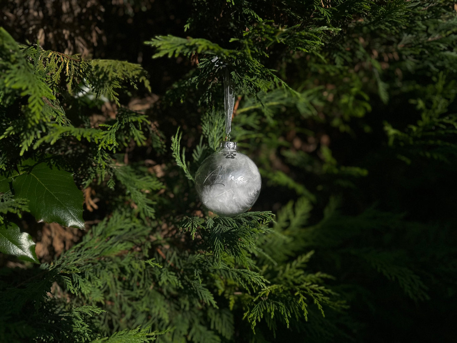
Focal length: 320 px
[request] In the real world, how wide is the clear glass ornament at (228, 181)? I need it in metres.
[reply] Roughly 0.084 metres.
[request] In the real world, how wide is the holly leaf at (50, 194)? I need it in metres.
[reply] Roughly 0.063 metres.
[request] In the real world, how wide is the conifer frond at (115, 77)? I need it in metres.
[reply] Roughly 0.051 metres.
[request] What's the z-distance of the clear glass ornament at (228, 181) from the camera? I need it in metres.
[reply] It's roughly 0.359 metres from the lens.
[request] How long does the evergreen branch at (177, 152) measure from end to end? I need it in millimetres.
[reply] around 66 millimetres
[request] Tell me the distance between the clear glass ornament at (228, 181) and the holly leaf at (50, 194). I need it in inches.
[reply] About 8.0 inches.
